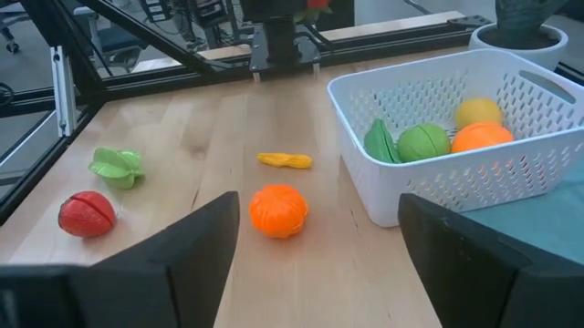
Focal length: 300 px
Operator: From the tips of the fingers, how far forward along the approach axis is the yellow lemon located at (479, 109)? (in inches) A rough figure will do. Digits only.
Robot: 9
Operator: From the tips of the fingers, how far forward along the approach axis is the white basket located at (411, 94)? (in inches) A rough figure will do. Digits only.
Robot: 10
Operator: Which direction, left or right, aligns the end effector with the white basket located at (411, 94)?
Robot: right
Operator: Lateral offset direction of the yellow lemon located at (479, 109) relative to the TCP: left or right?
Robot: right
